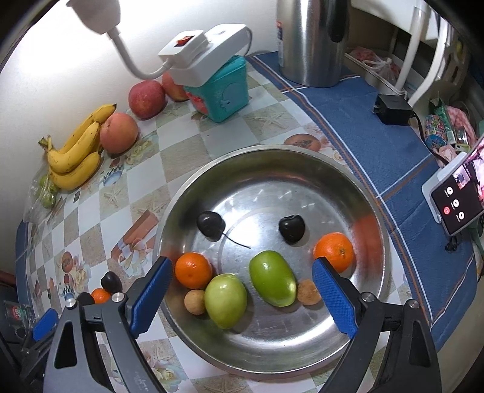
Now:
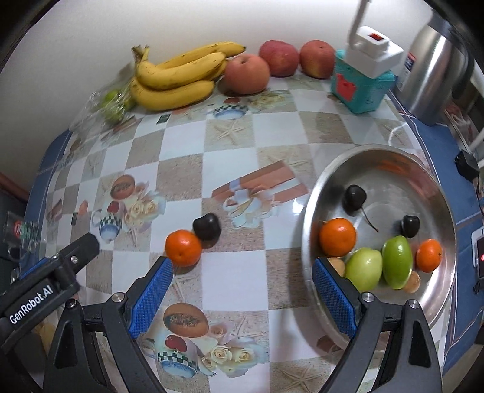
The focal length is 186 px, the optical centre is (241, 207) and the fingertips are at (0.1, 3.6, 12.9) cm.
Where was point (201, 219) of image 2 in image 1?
[103, 279]
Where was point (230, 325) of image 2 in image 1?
[150, 352]
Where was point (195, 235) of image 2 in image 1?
[105, 290]
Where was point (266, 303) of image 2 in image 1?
[165, 333]
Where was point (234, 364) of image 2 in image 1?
[166, 381]
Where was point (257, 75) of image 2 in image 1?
[120, 134]
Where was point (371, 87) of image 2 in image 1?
[214, 91]
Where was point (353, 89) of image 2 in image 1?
[202, 101]
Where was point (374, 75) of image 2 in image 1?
[201, 80]
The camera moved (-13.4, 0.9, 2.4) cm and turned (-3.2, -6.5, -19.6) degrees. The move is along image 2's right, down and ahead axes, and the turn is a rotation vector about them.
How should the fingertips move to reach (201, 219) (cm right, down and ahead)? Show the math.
In image 1: (103, 279)
Lens distortion: too large to triangulate
Depth ≈ 17.3 cm
Right of the camera = (x − centre x) × depth ÷ focal length = (201 − 241) × 17.3 ÷ 186 = -3.7 cm
Down from the camera = (y − centre y) × depth ÷ focal length = (219 − 207) × 17.3 ÷ 186 = 1.1 cm
Offset = (right, down, depth) − fingertips = (-3.7, 1.1, 17.3) − (0.1, 3.6, 12.9) = (-3.8, -2.5, 4.4) cm
Would the fingertips close on that exact spot? no
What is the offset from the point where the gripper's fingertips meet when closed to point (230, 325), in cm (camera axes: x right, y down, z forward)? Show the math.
In image 1: (150, 352)
Lens distortion: too large to triangulate
Depth ≈ 15.6 cm
Right of the camera ≈ -1.1 cm
Down from the camera ≈ 11.6 cm
Offset = (right, down, depth) − fingertips = (-1.1, 11.6, 15.6) − (0.1, 3.6, 12.9) = (-1.2, 8.0, 2.7) cm
Would the fingertips close on that exact spot? no
